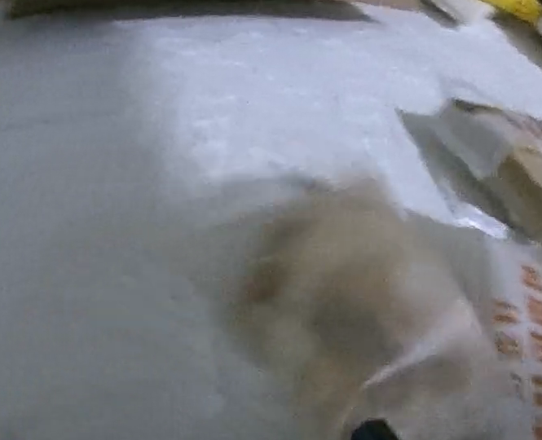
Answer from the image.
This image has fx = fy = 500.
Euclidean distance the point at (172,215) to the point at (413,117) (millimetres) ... 150
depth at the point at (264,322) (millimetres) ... 143
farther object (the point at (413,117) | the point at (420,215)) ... point at (413,117)
